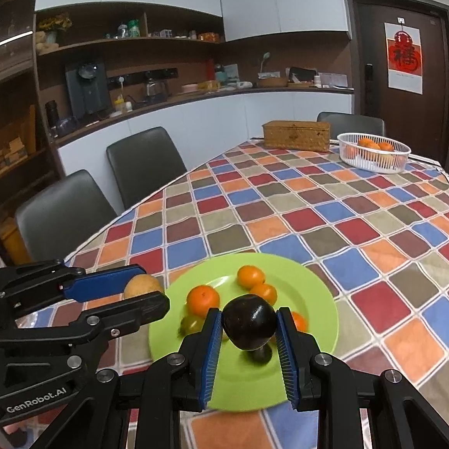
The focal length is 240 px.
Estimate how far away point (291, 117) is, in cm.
167.7
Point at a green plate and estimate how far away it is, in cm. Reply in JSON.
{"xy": [245, 385], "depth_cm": 20.2}
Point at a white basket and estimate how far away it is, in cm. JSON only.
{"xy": [383, 162], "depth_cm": 59.1}
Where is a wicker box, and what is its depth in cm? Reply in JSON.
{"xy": [308, 136], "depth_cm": 78.0}
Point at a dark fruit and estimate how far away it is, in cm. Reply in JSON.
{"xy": [248, 319], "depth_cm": 11.2}
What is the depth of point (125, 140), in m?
0.914
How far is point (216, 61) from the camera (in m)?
1.784
